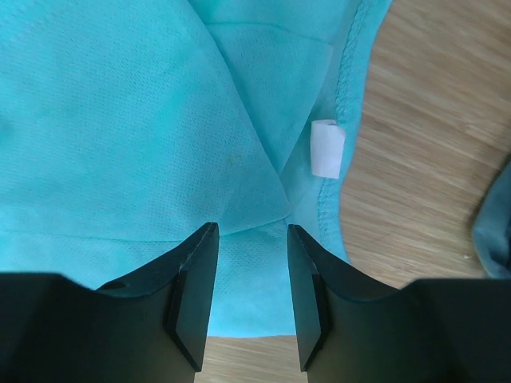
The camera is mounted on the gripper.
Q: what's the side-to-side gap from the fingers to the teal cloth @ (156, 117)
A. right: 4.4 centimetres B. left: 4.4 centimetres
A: B. left: 4.4 centimetres
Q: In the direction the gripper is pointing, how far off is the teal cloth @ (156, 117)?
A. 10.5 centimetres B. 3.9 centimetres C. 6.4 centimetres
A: B. 3.9 centimetres
